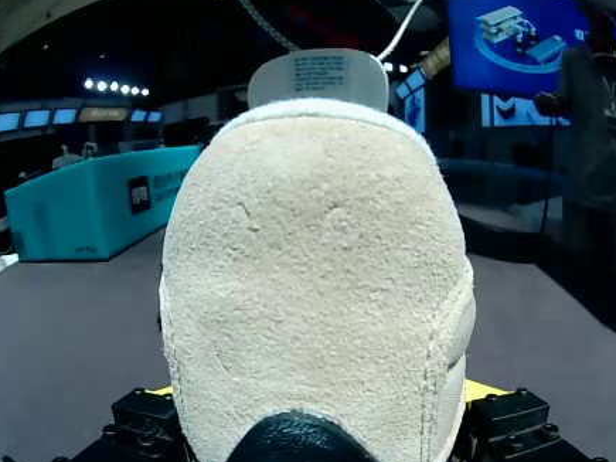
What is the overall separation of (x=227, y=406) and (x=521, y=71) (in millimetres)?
1651

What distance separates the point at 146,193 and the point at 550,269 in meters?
0.574

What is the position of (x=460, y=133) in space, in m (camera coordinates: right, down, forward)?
(2.128, -1.436, 3.718)

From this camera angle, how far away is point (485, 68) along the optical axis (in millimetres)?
1127

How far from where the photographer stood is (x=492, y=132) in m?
3.369

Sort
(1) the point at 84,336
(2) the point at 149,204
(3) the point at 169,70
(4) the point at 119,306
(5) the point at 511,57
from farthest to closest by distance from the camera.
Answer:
(3) the point at 169,70 → (5) the point at 511,57 → (2) the point at 149,204 → (4) the point at 119,306 → (1) the point at 84,336

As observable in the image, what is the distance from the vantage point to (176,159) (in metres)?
0.538

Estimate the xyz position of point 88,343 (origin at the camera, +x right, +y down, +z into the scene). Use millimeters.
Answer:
(-172, 80, 173)

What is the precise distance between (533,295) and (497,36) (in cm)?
153.1

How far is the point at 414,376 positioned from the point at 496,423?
0.031 metres

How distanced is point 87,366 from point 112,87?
5561mm

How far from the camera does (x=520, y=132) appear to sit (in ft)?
9.565

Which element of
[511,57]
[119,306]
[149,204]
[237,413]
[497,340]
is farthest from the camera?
[511,57]

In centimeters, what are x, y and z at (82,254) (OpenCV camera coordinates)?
(-33.0, 2.4, 34.6)

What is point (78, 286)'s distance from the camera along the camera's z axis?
27.0cm

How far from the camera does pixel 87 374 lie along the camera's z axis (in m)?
0.141

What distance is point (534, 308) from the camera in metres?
0.186

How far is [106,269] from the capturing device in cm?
31.6

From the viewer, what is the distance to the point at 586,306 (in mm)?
171

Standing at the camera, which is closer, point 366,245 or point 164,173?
point 366,245

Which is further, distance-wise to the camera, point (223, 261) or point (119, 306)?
point (119, 306)

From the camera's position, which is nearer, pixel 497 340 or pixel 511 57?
pixel 497 340
